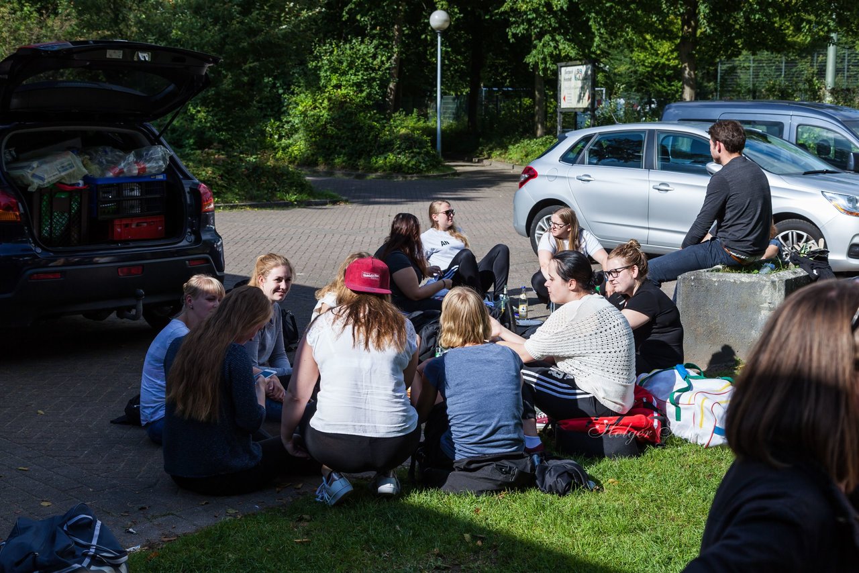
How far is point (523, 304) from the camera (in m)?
7.883
